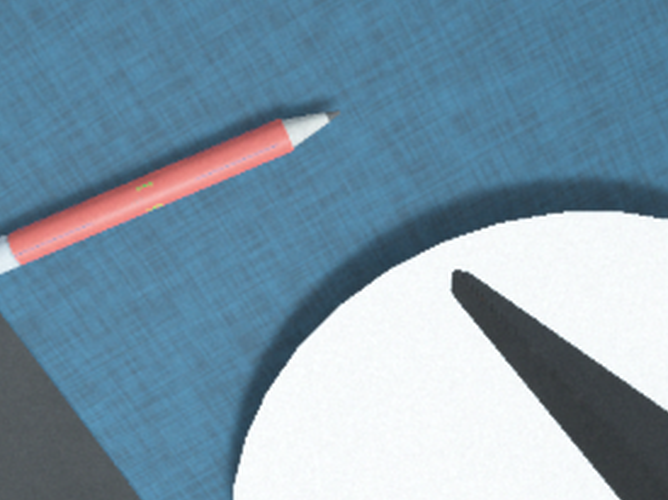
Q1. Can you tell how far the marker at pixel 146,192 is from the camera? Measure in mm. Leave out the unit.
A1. 276

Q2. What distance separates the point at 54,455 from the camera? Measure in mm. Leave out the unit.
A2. 1126

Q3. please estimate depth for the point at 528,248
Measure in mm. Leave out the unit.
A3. 321

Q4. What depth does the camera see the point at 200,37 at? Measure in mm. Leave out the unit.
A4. 269

